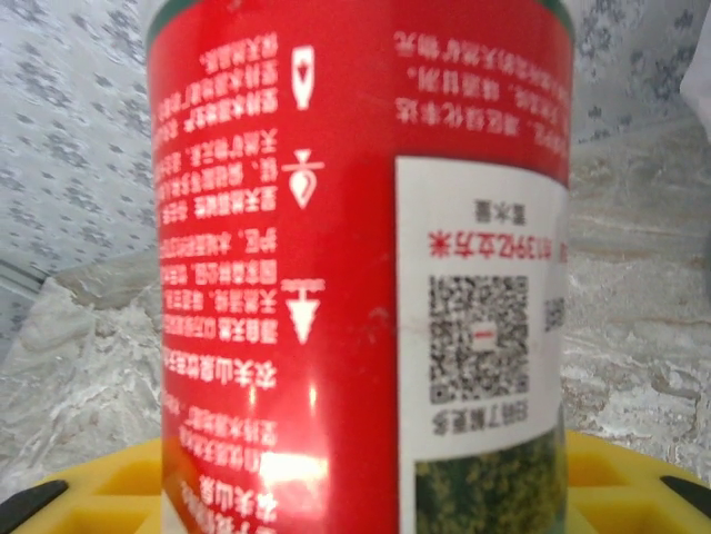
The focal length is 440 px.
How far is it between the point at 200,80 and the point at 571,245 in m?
0.357

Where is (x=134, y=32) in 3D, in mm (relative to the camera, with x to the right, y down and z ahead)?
(-182, -192, 352)

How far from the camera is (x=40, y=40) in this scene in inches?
14.31

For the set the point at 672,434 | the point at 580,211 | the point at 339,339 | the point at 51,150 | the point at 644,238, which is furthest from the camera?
the point at 51,150

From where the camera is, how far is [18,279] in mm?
688

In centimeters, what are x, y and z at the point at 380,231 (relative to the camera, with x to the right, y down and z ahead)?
(0.3, -0.4, 4.7)

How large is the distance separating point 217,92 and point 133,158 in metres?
0.492

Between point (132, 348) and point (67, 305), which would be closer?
point (132, 348)

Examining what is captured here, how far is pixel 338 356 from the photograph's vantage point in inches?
1.83

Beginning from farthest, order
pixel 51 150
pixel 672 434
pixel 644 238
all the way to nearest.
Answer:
pixel 51 150 > pixel 644 238 > pixel 672 434

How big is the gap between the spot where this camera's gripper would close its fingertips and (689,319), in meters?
0.297

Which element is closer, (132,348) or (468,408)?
(468,408)

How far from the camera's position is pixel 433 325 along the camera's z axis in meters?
0.047

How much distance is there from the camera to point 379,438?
46 millimetres

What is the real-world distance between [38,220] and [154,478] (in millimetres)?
662

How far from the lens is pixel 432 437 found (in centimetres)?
4.7

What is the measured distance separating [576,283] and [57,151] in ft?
1.763

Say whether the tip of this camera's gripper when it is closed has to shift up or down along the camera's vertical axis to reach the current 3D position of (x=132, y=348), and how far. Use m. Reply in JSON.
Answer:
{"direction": "down", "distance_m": 0.060}

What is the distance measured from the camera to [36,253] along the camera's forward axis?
2.166 feet

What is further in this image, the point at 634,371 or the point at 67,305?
the point at 67,305

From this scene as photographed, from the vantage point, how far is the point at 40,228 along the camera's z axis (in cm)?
60.3

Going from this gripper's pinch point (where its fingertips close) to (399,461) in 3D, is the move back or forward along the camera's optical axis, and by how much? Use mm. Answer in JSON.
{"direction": "back", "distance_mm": 47}

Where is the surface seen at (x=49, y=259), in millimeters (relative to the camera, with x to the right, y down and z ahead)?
(-483, -12, 674)

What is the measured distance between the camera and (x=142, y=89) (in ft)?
1.305

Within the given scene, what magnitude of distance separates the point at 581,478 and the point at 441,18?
0.239ft

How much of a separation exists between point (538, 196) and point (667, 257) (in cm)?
33.3

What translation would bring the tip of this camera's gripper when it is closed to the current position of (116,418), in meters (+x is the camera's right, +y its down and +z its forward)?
(-0.260, 0.127, 0.368)
